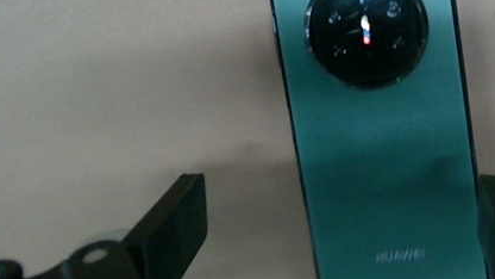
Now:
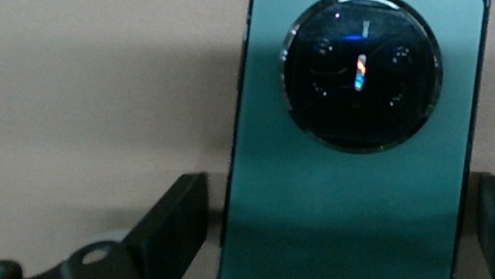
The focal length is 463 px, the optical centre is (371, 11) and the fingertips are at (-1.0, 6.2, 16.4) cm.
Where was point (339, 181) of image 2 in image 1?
[372, 112]
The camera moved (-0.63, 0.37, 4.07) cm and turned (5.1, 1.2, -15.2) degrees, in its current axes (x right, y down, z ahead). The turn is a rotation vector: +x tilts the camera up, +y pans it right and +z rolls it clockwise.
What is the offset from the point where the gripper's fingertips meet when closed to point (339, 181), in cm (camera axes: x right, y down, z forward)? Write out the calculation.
In image 1: (372, 112)
Lens distortion: small
With the camera's turn undone = (372, 112) rotated by (-5.1, -1.2, 15.2) degrees = (330, 151)
Parallax in y = 151 - 181 = -30 px
Pixels from centre = 151 - 11 = 140 px
Depth = (focal length * move down - pixels from centre * move ahead) / parallax = (463 * 0.37 - 140 * 4.07) / (-30) = (171.31 - 569.8) / (-30) = -398.49 / (-30) = 13.3 cm
Right of the camera = (x - centre x) * depth / focal length = (339 - 371) * 13.3 / 463 = -0.9 cm
Down from the camera = (y - centre y) * depth / focal length = (181 - 11) * 13.3 / 463 = 4.9 cm
Offset = (right, down, depth) - fingertips = (-0.9, 4.9, 13.3) - (-1.0, 6.2, 16.4) = (0.1, -1.3, -3.1) cm
Would closing now pinch that exact spot? maybe
